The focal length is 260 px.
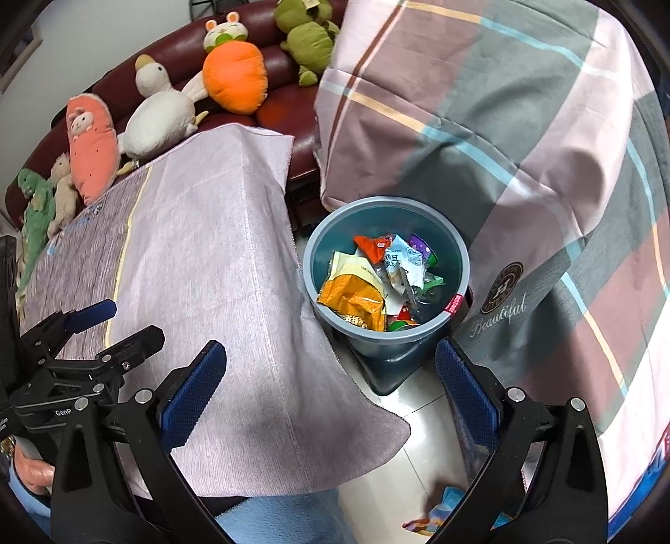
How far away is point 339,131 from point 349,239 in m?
0.184

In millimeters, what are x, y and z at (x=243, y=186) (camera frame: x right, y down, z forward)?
(-140, -133, 375)

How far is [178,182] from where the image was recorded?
0.423 metres

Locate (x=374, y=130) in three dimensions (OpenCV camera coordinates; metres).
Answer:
(0.064, -0.212, 0.346)

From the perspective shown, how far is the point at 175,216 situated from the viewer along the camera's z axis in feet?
1.199

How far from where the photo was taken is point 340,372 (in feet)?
1.108

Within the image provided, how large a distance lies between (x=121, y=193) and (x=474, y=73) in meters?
0.775

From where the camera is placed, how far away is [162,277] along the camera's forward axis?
30.5cm

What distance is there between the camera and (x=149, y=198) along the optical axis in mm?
420

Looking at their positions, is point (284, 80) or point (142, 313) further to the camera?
point (284, 80)

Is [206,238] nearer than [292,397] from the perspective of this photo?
No

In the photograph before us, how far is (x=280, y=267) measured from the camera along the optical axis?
1.085ft

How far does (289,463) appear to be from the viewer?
18.1cm

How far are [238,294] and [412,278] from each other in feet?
0.725

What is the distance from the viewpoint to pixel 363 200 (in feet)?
1.323

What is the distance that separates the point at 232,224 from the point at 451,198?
30.3 cm

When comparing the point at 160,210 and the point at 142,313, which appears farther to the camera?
the point at 160,210
